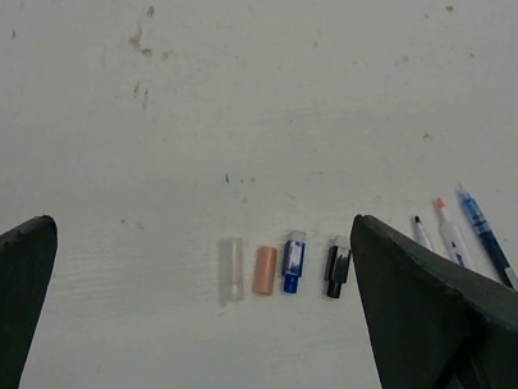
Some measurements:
**How big is the gap between the gripper tips and the orange cap at (265, 257)? Reply in plain English.**
Distance from the claw tips to the orange cap at (265, 257) is estimated at 0.193 m.

